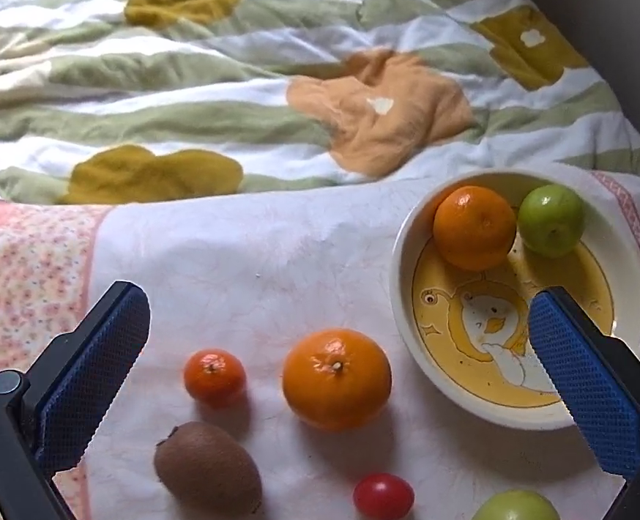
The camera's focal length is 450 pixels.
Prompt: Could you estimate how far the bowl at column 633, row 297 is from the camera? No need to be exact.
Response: ~28 cm.

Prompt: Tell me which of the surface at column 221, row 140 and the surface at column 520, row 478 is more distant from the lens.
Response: The surface at column 221, row 140.

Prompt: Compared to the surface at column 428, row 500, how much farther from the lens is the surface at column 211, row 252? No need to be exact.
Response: ~8 cm.

